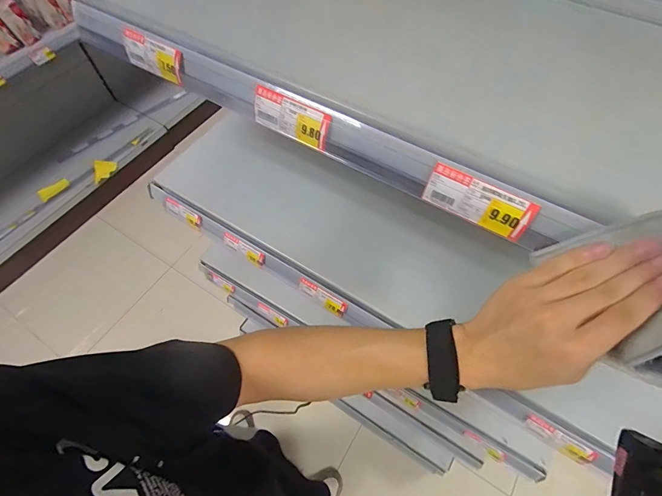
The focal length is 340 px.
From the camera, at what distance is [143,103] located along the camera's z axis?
2102mm

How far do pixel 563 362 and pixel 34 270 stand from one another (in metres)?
2.496

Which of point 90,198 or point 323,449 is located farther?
point 90,198

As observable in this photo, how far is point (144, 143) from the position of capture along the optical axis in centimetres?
203.0

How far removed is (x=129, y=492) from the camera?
8.39 inches

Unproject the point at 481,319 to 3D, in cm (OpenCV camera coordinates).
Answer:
(13.6, 6.5, 30.9)

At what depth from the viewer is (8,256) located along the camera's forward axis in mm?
1884

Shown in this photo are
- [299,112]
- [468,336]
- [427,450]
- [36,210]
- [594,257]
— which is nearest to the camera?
[594,257]

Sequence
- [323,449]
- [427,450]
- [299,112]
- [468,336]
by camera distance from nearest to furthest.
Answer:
[468,336] < [299,112] < [427,450] < [323,449]

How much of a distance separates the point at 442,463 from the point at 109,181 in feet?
7.223

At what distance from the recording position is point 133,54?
41.3 cm

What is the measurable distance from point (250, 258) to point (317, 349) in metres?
0.305

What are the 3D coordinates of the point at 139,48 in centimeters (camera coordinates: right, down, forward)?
(-22.5, -23.5, 40.3)

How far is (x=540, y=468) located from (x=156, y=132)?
2.310 m

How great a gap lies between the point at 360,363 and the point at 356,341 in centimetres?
2.1

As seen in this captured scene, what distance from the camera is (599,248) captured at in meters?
0.260

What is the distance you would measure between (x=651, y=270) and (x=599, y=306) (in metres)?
0.041

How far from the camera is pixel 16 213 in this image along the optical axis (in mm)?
1903

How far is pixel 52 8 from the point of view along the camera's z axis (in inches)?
53.59

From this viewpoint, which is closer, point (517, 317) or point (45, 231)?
point (517, 317)

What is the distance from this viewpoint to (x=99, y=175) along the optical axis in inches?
77.18

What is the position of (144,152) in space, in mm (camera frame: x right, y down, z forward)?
(-1123, -579, 2068)
